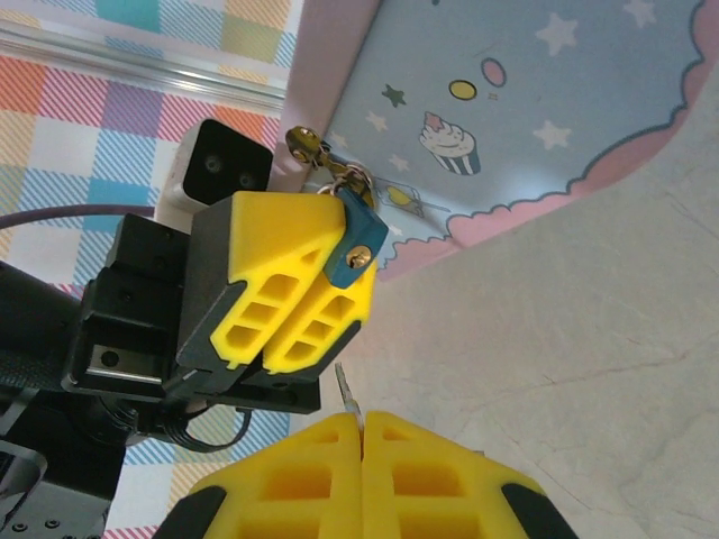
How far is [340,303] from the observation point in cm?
15.7

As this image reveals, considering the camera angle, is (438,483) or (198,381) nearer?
(438,483)

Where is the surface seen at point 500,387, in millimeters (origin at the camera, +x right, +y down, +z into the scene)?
(78, 62, 235)

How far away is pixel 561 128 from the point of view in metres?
0.088

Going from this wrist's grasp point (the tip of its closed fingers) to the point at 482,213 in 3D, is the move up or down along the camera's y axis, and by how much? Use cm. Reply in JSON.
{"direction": "up", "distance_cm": 5.1}

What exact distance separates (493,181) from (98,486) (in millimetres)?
238

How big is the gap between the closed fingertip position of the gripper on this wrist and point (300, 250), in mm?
59

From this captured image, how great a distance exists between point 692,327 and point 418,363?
19.3cm

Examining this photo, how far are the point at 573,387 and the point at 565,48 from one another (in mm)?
156

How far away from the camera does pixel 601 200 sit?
0.617 feet

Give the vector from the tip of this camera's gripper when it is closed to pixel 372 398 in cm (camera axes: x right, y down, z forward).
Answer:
(1.5, 7.8, 29.9)

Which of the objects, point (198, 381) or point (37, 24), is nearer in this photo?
point (198, 381)

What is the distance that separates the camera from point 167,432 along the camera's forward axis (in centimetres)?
19.9

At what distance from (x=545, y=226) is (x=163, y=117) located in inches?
29.07

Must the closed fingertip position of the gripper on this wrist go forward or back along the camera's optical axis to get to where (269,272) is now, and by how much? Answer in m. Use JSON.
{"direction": "forward", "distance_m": 0.039}

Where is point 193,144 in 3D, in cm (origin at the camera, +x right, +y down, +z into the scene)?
(-7.2, -5.7, 19.9)

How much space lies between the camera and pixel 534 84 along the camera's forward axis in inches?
3.35

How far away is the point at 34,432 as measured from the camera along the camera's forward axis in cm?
21.1

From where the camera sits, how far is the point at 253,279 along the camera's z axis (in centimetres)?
13.1

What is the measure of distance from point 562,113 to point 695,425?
12.3 cm

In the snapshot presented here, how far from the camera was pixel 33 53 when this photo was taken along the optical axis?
0.700m

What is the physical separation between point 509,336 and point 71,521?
24.1 centimetres

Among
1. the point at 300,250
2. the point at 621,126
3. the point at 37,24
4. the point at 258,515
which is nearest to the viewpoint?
the point at 258,515

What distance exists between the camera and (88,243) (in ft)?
2.265

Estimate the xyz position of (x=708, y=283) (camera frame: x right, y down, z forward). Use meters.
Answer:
(0.117, 0.004, 0.145)

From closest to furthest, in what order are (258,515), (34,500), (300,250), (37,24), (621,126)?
(258,515) < (621,126) < (300,250) < (34,500) < (37,24)

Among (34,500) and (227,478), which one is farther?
(34,500)
